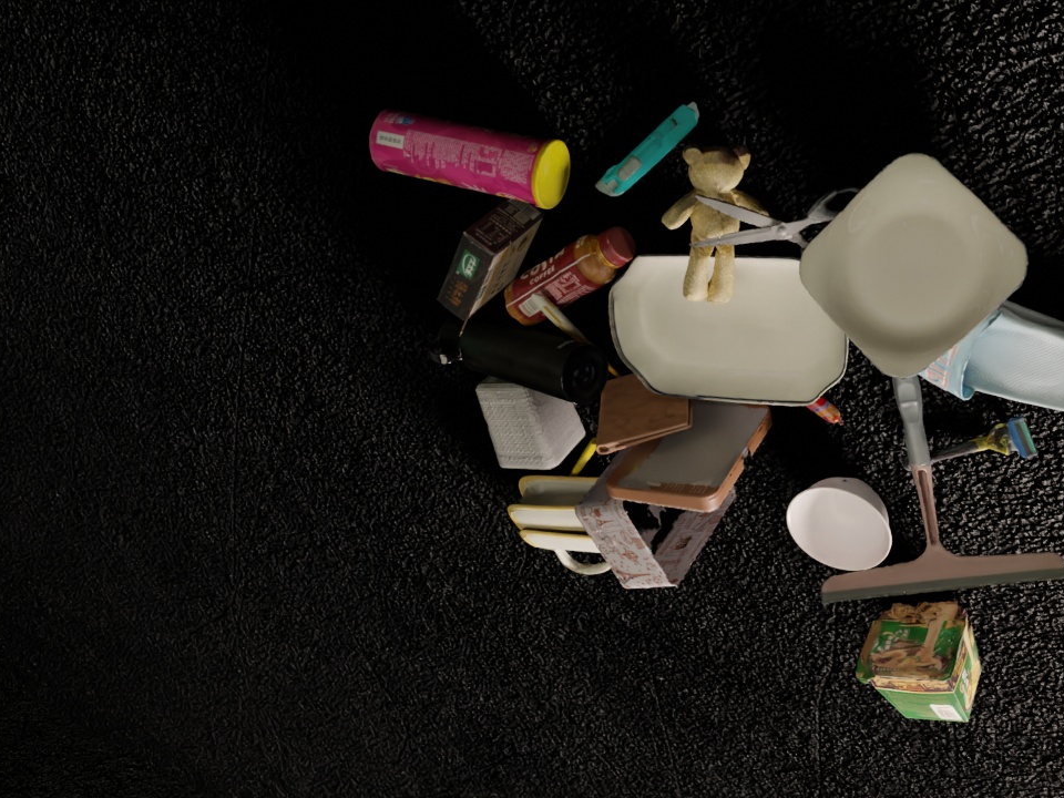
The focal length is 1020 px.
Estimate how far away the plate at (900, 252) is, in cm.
91.1
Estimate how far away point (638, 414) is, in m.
1.127
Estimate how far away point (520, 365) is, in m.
1.138
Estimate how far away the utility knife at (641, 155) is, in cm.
101.3
